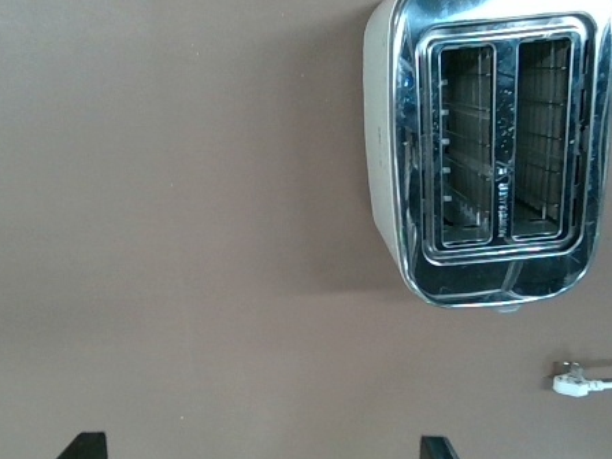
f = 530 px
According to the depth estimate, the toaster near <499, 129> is 0.374 m from the camera.
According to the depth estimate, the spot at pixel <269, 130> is 0.540 m from the camera.
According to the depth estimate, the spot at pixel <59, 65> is 0.519 m from the camera.
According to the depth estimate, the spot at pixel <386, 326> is 0.604 m from the camera.
